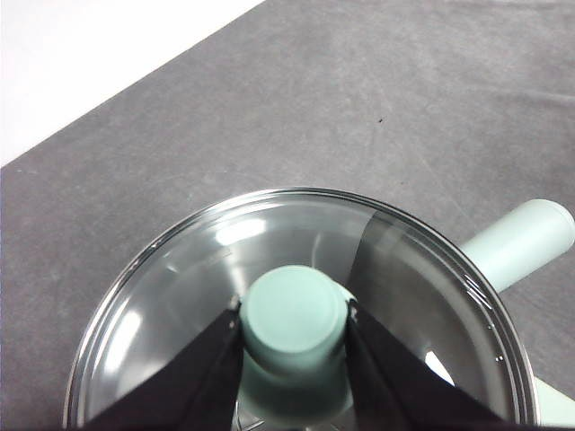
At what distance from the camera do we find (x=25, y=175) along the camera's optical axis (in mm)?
419

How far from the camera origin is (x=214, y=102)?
1.540 feet

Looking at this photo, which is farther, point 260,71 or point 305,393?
point 260,71

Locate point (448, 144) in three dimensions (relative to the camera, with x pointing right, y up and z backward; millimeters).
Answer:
(154, 72, -408)

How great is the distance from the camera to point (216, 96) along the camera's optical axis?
1.562ft

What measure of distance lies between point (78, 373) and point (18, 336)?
0.712 feet

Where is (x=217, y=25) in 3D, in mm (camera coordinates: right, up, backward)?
(-105, 262, -564)

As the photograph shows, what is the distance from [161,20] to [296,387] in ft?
1.653

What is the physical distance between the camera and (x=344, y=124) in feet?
1.427

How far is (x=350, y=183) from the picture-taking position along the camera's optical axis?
0.385 meters

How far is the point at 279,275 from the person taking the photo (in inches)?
4.52

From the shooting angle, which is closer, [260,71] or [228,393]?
[228,393]

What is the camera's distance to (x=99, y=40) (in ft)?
1.473

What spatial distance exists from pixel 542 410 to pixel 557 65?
0.418 metres

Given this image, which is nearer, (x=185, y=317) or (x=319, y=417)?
(x=319, y=417)

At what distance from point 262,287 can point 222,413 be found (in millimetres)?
32

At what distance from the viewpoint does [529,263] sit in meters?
0.203
